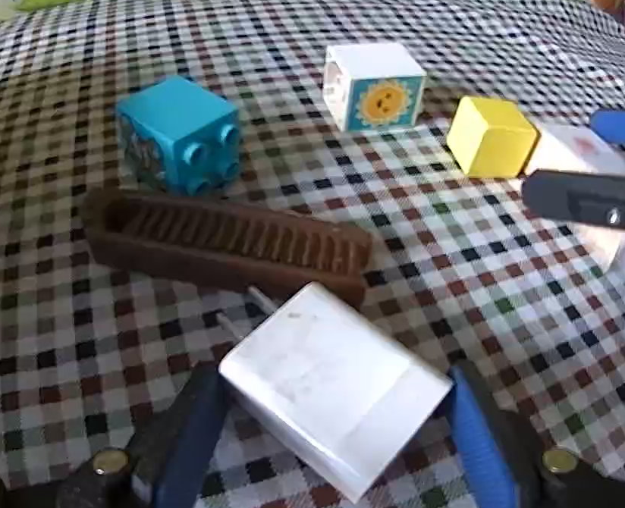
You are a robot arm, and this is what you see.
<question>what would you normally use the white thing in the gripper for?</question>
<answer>charging devices from a wall outlet</answer>
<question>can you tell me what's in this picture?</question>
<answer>a gripper is holding a white plug adapter over a checkered cloth with a brown ridged piece, a few colorful blocks and some other items lying on it.</answer>
<question>What's the distance from my viewpoint to the charger located at 337,392?</question>
<answer>10.4 cm</answer>
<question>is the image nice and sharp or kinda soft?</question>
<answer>it's a bit soft and grainy, with the top looking somewhat washed out.</answer>
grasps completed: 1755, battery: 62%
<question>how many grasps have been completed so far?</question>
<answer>1755 grasps</answer>
<question>Pixel 473,377 — depth?</question>
<answer>10.5 cm</answer>
